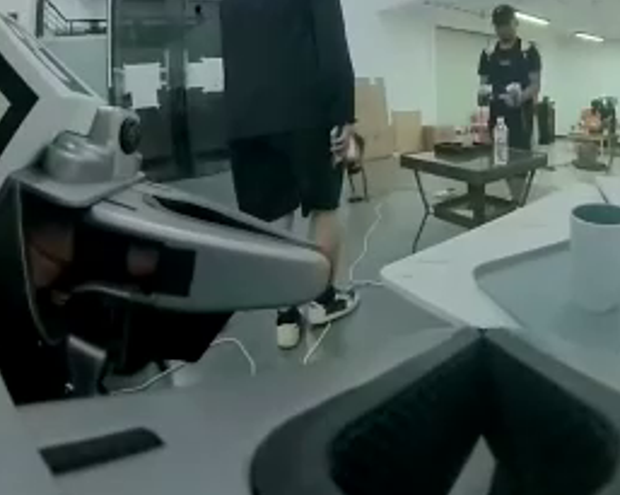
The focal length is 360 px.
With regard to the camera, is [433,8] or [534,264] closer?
[534,264]

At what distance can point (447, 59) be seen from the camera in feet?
18.193

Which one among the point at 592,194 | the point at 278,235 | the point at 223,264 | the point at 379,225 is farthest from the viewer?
the point at 379,225

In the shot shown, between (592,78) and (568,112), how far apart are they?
73.7 cm

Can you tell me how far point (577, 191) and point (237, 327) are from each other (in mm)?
1711

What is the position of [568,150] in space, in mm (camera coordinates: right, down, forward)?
(3995, -1434, 4624)

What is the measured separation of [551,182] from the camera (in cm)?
357.2

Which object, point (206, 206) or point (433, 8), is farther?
point (433, 8)

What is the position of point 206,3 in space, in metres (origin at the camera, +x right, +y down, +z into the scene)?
(-1.657, -3.105, 4.572)

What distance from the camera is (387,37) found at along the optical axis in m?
5.156

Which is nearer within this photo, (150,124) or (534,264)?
(534,264)

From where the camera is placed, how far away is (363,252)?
253.4 centimetres

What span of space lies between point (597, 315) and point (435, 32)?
6.471 m

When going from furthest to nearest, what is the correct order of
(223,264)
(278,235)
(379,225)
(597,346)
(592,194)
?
(379,225)
(592,194)
(597,346)
(278,235)
(223,264)

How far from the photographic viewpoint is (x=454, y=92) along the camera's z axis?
5818 mm

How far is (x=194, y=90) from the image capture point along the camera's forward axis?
495.2 cm

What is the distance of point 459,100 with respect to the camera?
589.1 cm

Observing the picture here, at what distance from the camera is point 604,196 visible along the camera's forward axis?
0.563 metres

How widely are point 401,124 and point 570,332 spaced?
5867mm

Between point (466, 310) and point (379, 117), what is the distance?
5440 millimetres

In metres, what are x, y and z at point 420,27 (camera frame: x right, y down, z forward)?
(1.613, -3.664, 5.241)

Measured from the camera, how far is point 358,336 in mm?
1761

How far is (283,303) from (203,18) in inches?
220.39
